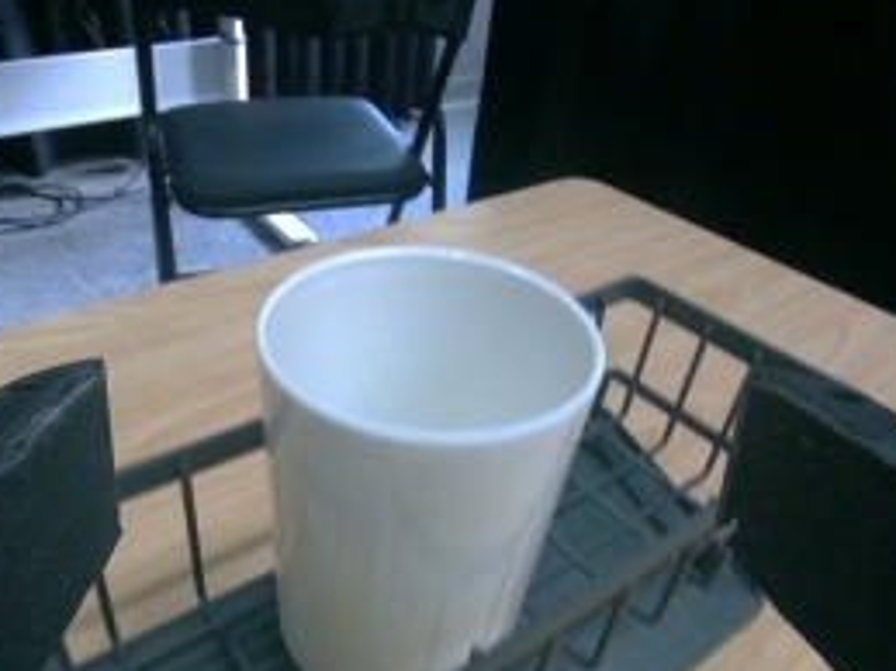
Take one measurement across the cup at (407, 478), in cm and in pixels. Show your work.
True size ≈ 6.2 cm
Edges: (272, 490), (568, 466)
Size in the image = √((568 - 272)² + (490 - 466)²) = 297 px
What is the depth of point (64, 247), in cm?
180.9
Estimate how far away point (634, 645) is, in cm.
25.1
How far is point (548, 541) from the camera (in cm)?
26.7
